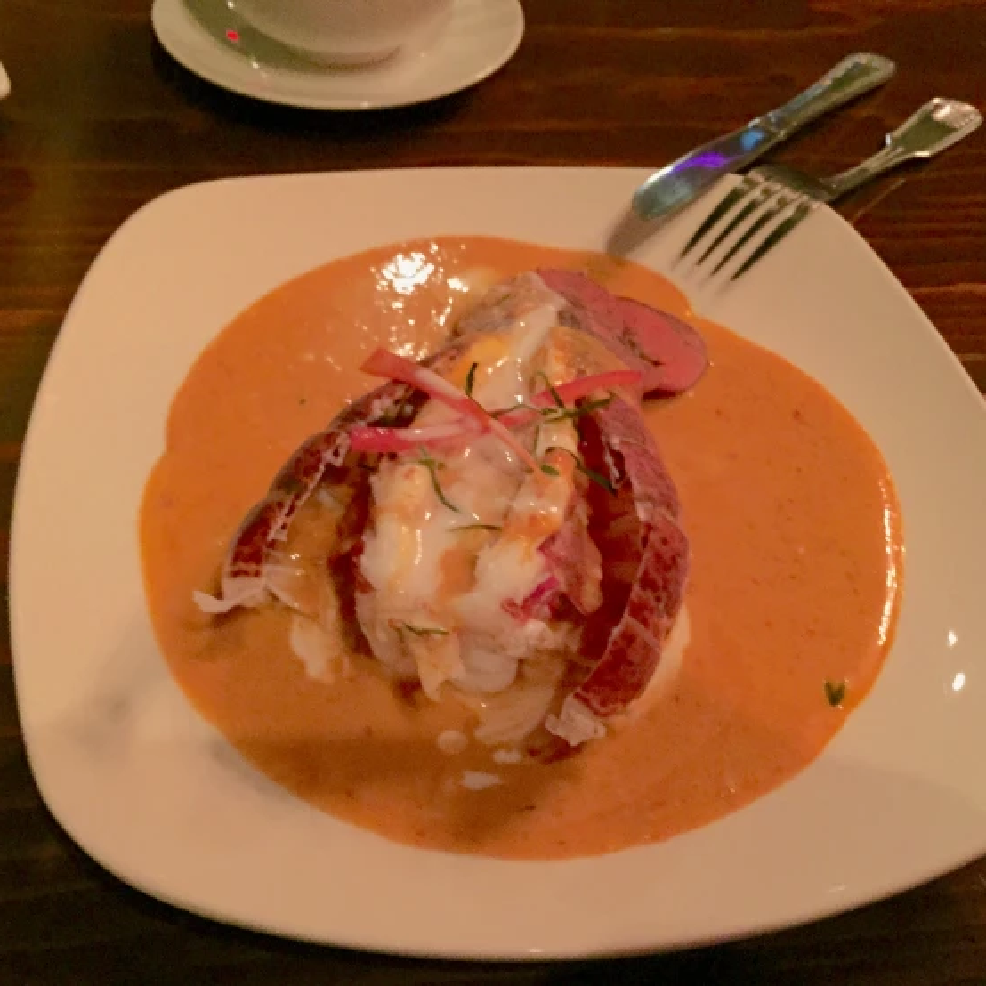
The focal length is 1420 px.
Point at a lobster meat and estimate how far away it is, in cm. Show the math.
Pixel: (502, 506)
Edges: (381, 659), (655, 310)
Size in pixels = √((655 - 381)² + (659 - 310)²) = 444 px
Physical size ≈ 12.7 cm
Depth = focal length × physical size / size in pixels = 1420 × 12.7 / 444 = 40.6 cm
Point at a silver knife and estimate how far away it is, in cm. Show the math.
Pixel: (757, 136)
Edges: (634, 209), (889, 59)
Size in pixels = √((889 - 634)² + (209 - 59)²) = 296 px
Physical size ≈ 11.7 cm
Depth = focal length × physical size / size in pixels = 1420 × 11.7 / 296 = 56.1 cm
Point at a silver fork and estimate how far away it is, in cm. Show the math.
Pixel: (821, 191)
Edges: (682, 255), (974, 109)
Size in pixels = √((974 - 682)² + (255 - 109)²) = 326 px
Physical size ≈ 12.8 cm
Depth = focal length × physical size / size in pixels = 1420 × 12.8 / 326 = 55.8 cm
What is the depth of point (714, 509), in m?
0.448
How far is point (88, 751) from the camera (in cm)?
36.4
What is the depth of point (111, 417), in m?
0.429
